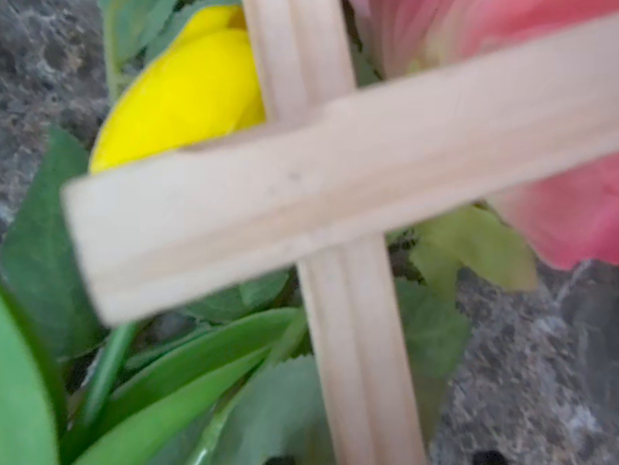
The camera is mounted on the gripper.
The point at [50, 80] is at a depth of 13 centimeters.
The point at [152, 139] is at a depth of 9 centimeters.
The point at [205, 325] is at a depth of 12 centimeters.
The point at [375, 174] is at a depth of 6 centimeters.
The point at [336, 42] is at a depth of 7 centimeters.
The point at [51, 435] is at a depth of 11 centimeters.
